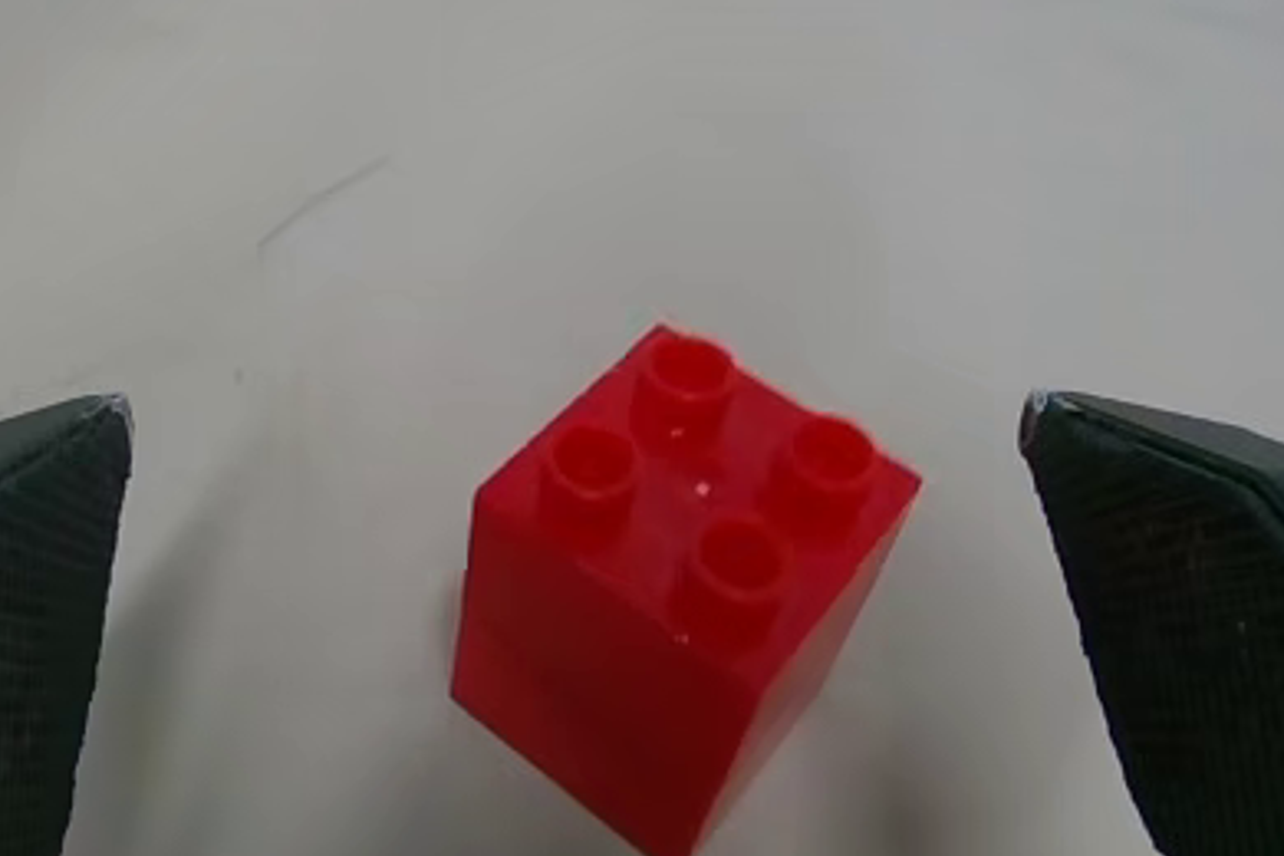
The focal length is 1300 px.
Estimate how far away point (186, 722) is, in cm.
13.2
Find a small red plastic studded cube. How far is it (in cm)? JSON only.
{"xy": [683, 587], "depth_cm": 10.3}
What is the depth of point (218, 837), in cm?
12.3
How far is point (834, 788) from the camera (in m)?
0.129
